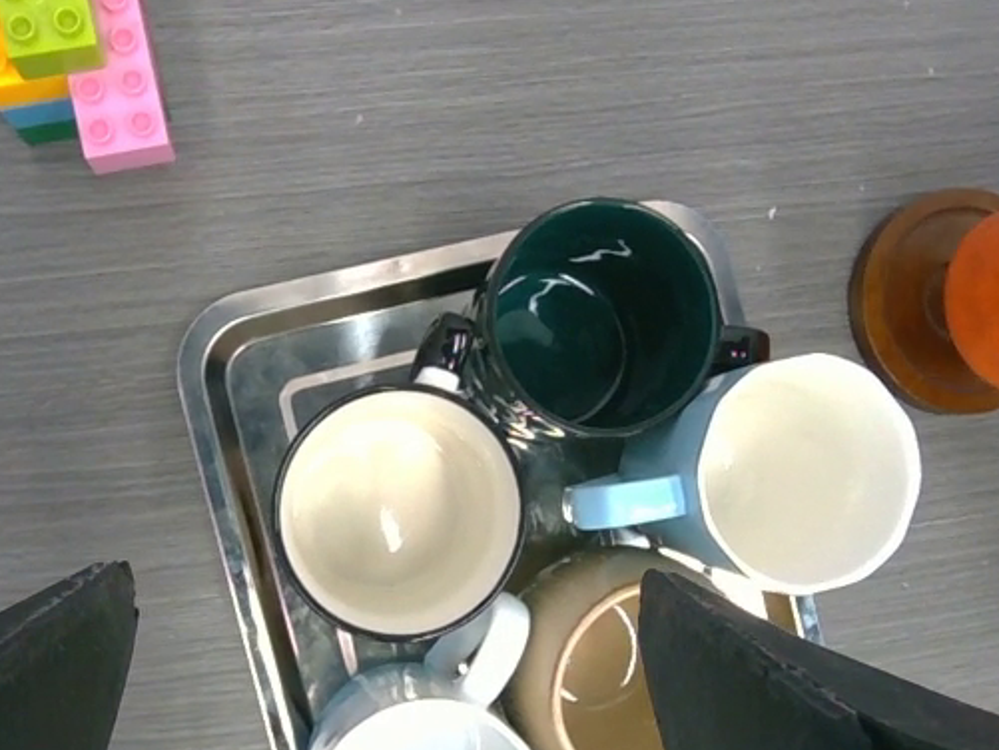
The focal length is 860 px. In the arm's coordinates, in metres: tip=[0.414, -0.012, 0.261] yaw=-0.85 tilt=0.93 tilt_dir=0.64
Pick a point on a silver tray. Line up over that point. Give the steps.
Silver tray: pixel (302, 342)
Where the gripper would land: (342, 552)
Offset right in the picture ≈ -0.015 m
Offset up in the picture ≈ 0.092 m
Picture right, in the arm's axes = (cos(yaw), sin(yaw)) = (cos(-0.85), sin(-0.85)) = (0.660, -0.751)
Picture up, in the arm's axes = (-sin(yaw), cos(yaw)) = (0.751, 0.660)
Move = offset right * picture right + offset up * picture up = -0.015 * (0.660, -0.751) + 0.092 * (0.751, 0.660) = (0.059, 0.072) m
New position = tip + move = (0.414, -0.012) + (0.059, 0.072) = (0.473, 0.060) m
Distance to move = sqrt(0.059^2 + 0.072^2) = 0.093 m
Lined up already (within 0.02 m)? 0.093 >= 0.02, so no
